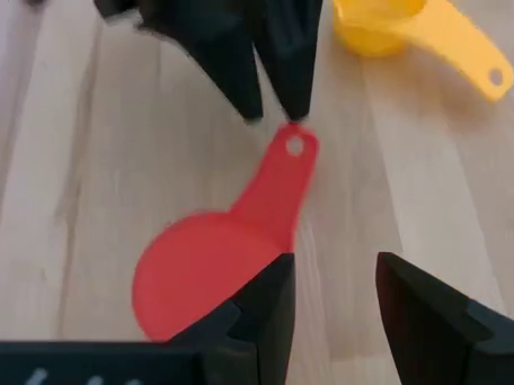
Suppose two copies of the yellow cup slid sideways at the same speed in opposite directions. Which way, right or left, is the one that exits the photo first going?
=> right
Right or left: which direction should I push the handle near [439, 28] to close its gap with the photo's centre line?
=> left
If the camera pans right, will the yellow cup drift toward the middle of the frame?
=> yes
